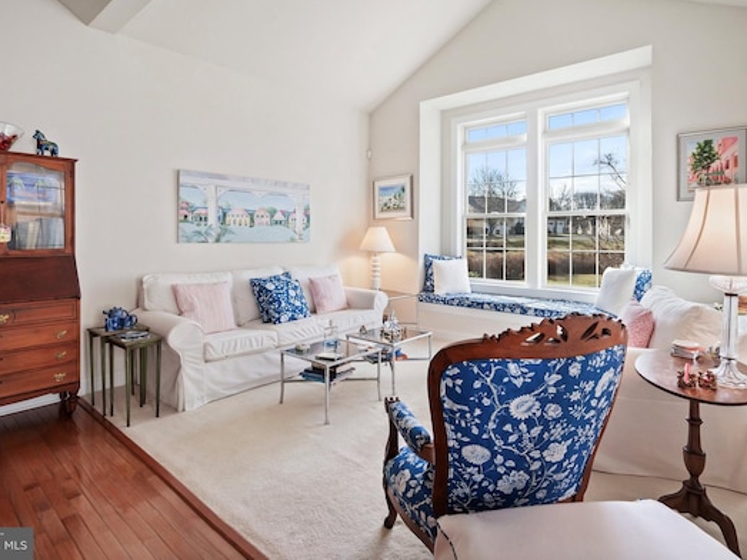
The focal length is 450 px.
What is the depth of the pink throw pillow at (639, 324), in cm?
248.0
